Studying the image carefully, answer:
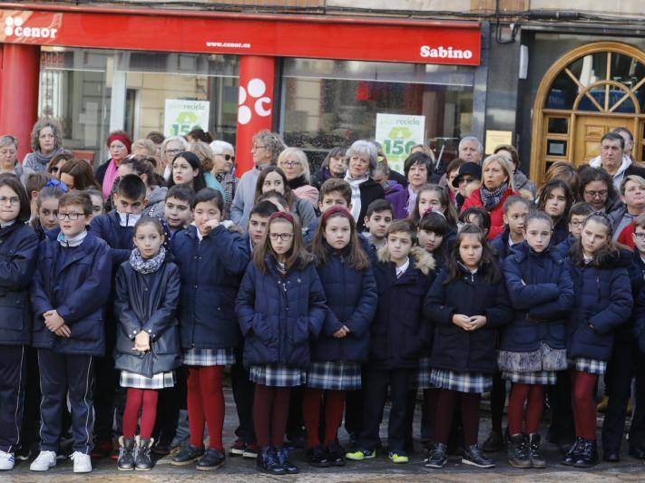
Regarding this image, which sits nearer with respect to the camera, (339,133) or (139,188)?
(139,188)

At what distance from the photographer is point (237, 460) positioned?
8720 mm

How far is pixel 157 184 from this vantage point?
1038cm

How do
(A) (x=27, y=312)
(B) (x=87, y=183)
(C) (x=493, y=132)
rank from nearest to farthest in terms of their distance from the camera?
(A) (x=27, y=312)
(B) (x=87, y=183)
(C) (x=493, y=132)

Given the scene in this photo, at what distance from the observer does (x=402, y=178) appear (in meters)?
12.5

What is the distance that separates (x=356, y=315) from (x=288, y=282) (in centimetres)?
54

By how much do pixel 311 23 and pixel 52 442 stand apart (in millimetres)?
11047

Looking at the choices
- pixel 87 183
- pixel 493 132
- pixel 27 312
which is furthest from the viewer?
pixel 493 132

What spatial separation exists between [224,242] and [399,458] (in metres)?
1.94

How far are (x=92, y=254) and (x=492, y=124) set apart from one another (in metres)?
10.6

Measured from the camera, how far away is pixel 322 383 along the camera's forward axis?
859cm

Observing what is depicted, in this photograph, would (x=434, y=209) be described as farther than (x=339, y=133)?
No

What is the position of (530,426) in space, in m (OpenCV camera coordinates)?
(1.44, 1.28, 8.72)

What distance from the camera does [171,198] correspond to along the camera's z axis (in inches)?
350

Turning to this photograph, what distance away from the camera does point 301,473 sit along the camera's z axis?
839 centimetres

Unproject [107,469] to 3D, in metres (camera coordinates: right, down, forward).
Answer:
(-1.44, 1.53, 8.41)

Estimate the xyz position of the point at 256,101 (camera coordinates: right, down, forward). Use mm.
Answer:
(-982, -2072, 18643)

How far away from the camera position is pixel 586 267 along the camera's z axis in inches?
346

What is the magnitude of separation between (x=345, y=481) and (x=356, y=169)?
3335mm

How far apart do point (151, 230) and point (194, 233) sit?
1.22 ft

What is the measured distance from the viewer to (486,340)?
8591mm

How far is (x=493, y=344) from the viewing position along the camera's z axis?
8614 mm
